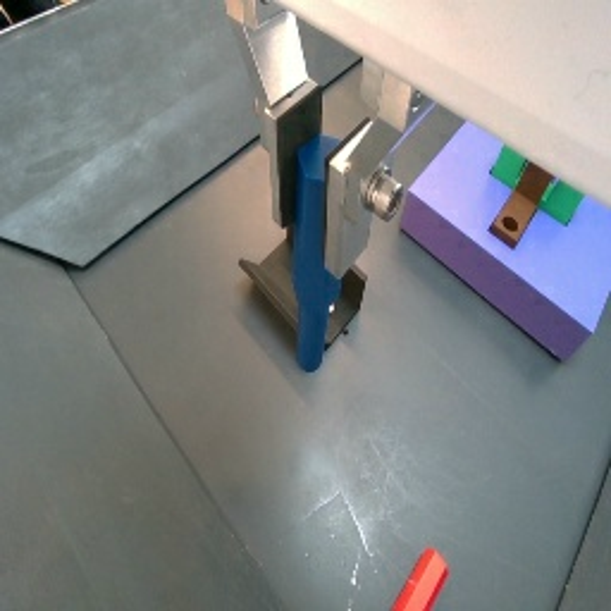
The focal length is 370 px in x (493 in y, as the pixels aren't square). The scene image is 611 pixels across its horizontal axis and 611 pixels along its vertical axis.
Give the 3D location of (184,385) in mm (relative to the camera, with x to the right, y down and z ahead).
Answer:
(-123, 65, 404)

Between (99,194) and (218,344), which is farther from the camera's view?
(99,194)

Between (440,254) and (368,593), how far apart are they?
31.1 cm

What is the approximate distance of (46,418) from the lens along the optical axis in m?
0.329

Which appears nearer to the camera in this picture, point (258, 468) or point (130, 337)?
point (258, 468)

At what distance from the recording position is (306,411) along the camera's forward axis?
39.5 cm

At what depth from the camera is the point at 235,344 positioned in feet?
1.403

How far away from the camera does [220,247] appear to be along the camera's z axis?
49.0cm

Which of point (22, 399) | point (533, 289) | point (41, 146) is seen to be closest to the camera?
point (22, 399)

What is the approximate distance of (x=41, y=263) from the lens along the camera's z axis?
0.431 m

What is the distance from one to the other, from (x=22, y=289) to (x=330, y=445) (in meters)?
0.361

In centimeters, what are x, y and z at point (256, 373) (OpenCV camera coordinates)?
(-4.7, 5.7, 41.3)

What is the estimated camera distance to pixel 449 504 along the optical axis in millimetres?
359

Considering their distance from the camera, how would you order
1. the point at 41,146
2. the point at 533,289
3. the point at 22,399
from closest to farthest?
the point at 22,399 → the point at 533,289 → the point at 41,146

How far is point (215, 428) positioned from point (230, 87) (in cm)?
38.4

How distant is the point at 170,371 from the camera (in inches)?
16.15

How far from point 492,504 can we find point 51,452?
15.90 inches

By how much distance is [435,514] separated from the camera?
355mm

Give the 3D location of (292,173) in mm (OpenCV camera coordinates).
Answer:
(-2, -37, 141)

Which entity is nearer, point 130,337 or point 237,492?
point 237,492

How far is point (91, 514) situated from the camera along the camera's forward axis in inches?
10.90

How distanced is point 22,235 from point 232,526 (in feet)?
1.140

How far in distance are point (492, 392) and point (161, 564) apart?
1.162 feet
